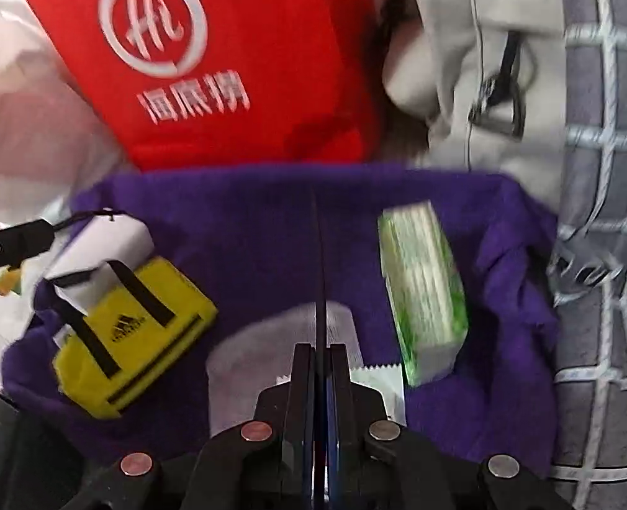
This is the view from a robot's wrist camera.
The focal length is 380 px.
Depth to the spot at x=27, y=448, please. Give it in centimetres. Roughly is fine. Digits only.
15
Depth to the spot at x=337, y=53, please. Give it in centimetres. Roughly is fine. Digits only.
20
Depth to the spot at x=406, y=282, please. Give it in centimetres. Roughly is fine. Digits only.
16
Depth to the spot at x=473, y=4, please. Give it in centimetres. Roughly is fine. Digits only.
16
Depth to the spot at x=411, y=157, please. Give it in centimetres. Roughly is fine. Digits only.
29
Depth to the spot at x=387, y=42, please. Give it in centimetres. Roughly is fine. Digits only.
24
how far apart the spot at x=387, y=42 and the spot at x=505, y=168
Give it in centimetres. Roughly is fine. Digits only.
13
